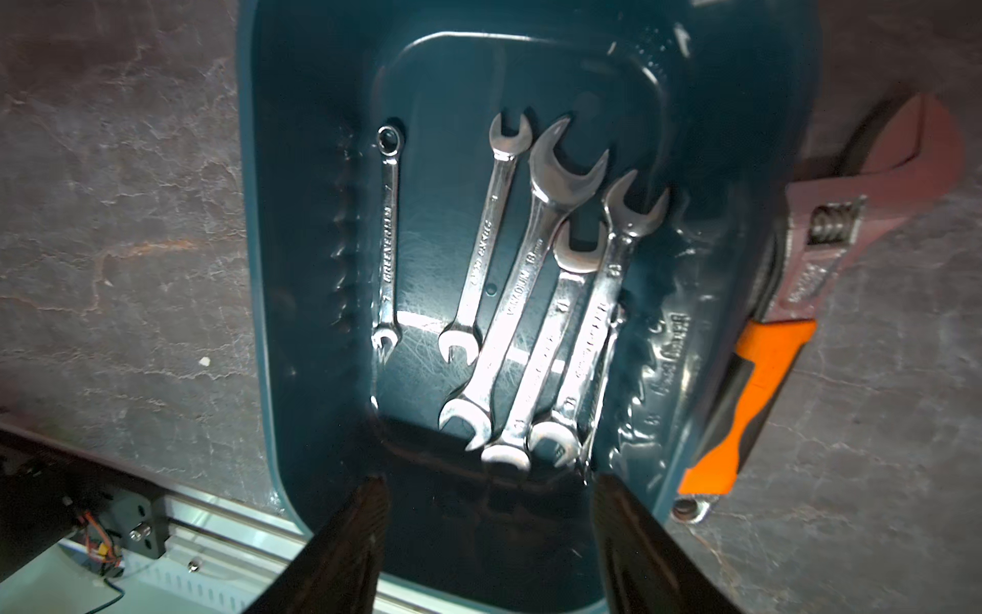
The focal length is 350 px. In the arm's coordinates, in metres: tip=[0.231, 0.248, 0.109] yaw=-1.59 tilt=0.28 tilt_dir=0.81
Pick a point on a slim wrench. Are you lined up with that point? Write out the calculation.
Slim wrench: at (386, 331)
Spot straight below the gripper: (525, 349)
Offset right in the picture: about -0.079 m
Offset up in the picture: about 0.005 m
Picture right, in the arm's axes = (cos(yaw), sin(yaw)) = (cos(-1.59), sin(-1.59)) = (-0.019, -1.000)
Picture up, in the arm's axes = (-sin(yaw), cos(yaw)) = (1.000, -0.019)
Move = offset right * picture right + offset up * picture up = -0.079 * (-0.019, -1.000) + 0.005 * (1.000, -0.019) = (0.007, 0.079) m
Goal = tip + move = (0.231, 0.248) + (0.007, 0.079) = (0.238, 0.327) m
Distance to move = sqrt(0.007^2 + 0.079^2) = 0.079 m
Lined up (within 0.02 m)? 0.079 >= 0.02, so no
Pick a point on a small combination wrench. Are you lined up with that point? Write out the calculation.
Small combination wrench: at (458, 335)
Spot straight below the gripper: (525, 349)
Offset right in the picture: about -0.037 m
Offset up in the picture: about 0.006 m
Picture right, in the arm's axes = (cos(yaw), sin(yaw)) = (cos(-1.59), sin(-1.59)) = (-0.019, -1.000)
Picture up, in the arm's axes = (-sin(yaw), cos(yaw)) = (1.000, -0.019)
Move = offset right * picture right + offset up * picture up = -0.037 * (-0.019, -1.000) + 0.006 * (1.000, -0.019) = (0.007, 0.037) m
Goal = tip + move = (0.231, 0.248) + (0.007, 0.037) = (0.238, 0.285) m
Distance to move = sqrt(0.007^2 + 0.037^2) = 0.038 m
Lined up (within 0.02 m)? 0.038 >= 0.02, so no
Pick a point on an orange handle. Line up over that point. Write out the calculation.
Orange handle: at (768, 346)
Spot straight below the gripper: (525, 349)
Offset right in the picture: about 0.110 m
Offset up in the picture: about 0.015 m
Picture right, in the arm's axes = (cos(yaw), sin(yaw)) = (cos(-1.59), sin(-1.59)) = (-0.019, -1.000)
Picture up, in the arm's axes = (-sin(yaw), cos(yaw)) = (1.000, -0.019)
Move = offset right * picture right + offset up * picture up = 0.110 * (-0.019, -1.000) + 0.015 * (1.000, -0.019) = (0.013, -0.110) m
Goal = tip + move = (0.231, 0.248) + (0.013, -0.110) = (0.244, 0.138) m
Distance to move = sqrt(0.013^2 + (-0.110)^2) = 0.111 m
Lined up before the move (within 0.02 m)? 0.111 >= 0.02, so no
